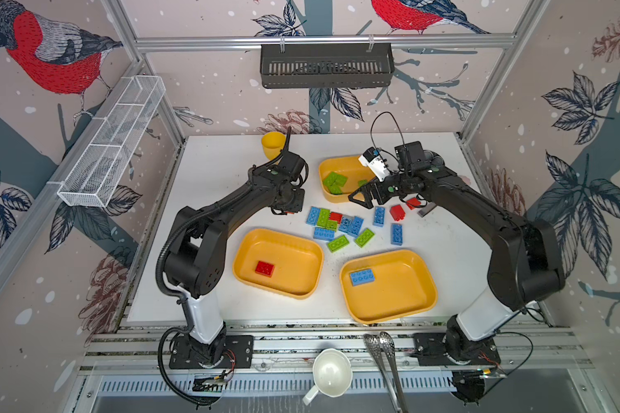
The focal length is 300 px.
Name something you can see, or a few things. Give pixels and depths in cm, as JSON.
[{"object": "black hanging wire basket", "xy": [290, 66], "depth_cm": 110.3}, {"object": "white wire mesh shelf", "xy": [90, 182], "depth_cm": 71.2}, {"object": "blue lego brick", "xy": [396, 228], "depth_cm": 95.6}, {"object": "metal tongs", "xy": [382, 346], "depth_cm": 70.4}, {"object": "white measuring cup", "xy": [333, 372], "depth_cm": 70.8}, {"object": "green lego brick", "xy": [365, 235], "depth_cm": 95.0}]
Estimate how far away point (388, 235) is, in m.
0.96
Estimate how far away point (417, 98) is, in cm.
117.3
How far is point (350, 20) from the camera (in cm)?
94.8
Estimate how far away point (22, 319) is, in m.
0.59
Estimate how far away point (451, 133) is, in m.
1.27
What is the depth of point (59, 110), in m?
0.70
